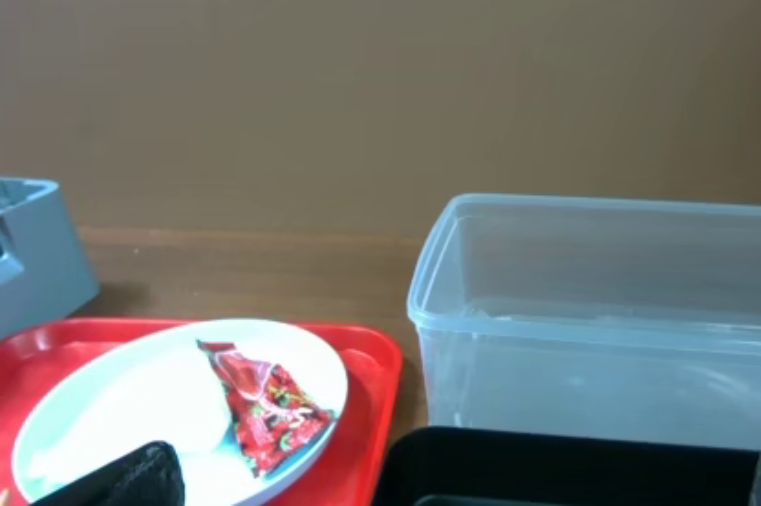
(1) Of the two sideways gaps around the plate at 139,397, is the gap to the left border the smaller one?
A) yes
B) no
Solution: A
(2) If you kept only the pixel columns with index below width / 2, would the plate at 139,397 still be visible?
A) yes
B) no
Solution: A
